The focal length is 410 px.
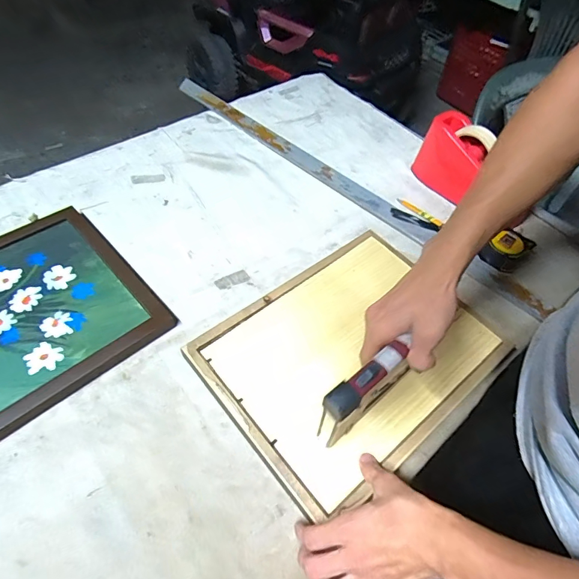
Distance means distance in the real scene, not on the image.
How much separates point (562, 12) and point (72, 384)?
1763mm

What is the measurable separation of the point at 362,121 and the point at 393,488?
2.332ft

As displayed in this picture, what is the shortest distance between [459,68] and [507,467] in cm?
225.2

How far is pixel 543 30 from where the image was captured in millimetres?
1401

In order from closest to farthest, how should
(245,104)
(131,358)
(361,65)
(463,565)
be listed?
(463,565), (131,358), (245,104), (361,65)

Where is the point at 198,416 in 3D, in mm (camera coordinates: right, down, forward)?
(-103, 144, 467)

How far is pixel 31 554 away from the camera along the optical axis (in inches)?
14.90

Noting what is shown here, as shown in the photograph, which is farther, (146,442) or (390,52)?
(390,52)

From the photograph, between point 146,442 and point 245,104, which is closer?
point 146,442

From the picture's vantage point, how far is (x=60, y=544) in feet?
1.261

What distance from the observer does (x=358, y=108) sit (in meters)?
0.865

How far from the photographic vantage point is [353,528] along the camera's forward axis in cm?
34.5

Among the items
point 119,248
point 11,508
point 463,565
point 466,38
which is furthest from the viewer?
point 466,38

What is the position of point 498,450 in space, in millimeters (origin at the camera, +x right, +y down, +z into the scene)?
(217, 167, 429)

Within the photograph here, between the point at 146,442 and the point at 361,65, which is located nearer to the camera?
the point at 146,442

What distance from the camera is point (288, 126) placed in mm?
815

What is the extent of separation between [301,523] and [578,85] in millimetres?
460

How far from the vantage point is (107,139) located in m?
1.990

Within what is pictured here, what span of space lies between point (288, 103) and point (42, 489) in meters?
0.781

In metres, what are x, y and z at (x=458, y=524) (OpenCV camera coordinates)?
(0.129, 0.179, 0.315)

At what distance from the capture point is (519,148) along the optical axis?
13.97 inches

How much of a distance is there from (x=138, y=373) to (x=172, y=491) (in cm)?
14.1

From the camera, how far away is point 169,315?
527 mm
